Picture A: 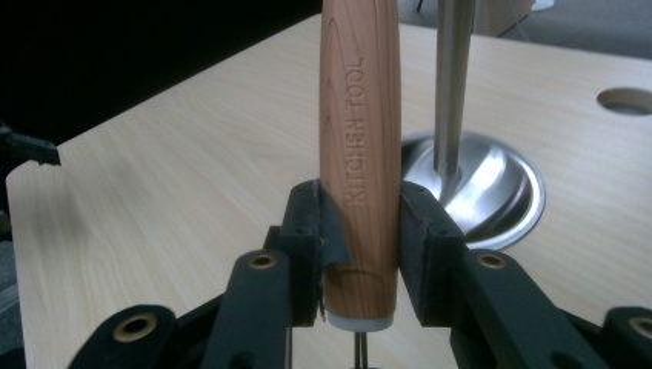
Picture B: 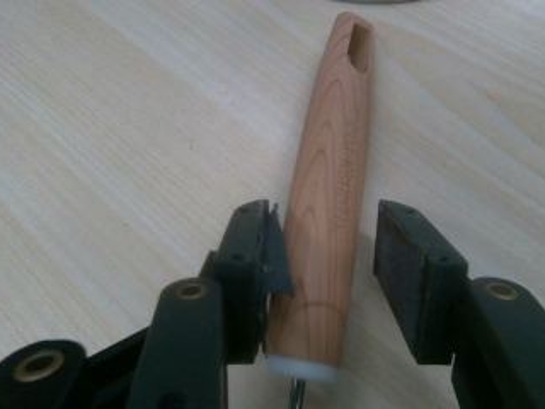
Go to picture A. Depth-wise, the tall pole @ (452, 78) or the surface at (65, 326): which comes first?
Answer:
the tall pole @ (452, 78)
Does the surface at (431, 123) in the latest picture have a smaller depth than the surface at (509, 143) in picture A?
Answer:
yes
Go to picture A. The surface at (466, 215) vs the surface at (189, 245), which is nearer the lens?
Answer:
the surface at (466, 215)
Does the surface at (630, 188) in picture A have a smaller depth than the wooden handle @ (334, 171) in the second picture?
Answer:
no
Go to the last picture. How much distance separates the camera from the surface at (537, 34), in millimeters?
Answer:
around 139 mm
